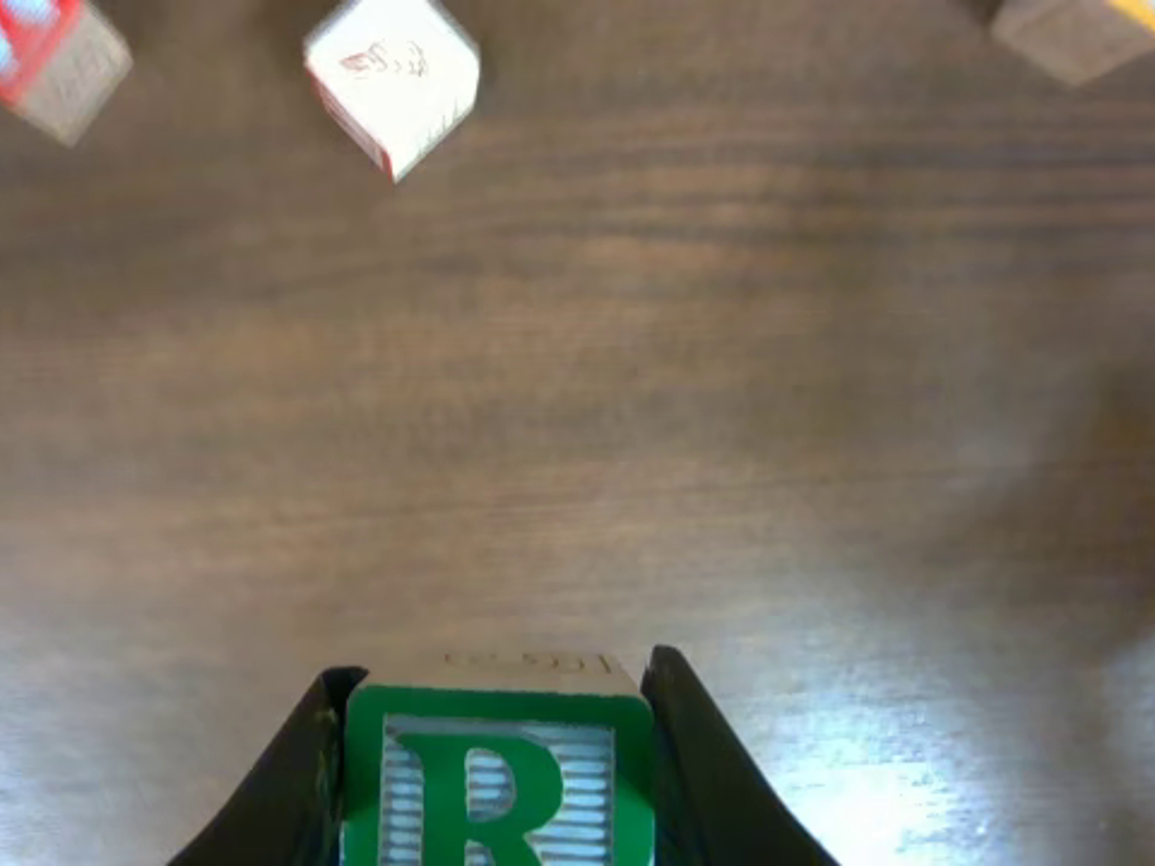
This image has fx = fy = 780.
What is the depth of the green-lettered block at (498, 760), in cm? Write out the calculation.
True size: about 2.9 cm
Endpoints: (347, 760), (650, 760)
Size in pixels = 650 - 347 = 303 px
Distance = focal length * true size / size in pixels = 780 * 2.9 / 303 = 7.5 cm
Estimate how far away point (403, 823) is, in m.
0.075
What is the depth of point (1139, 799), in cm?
23.9
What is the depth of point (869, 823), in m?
0.234
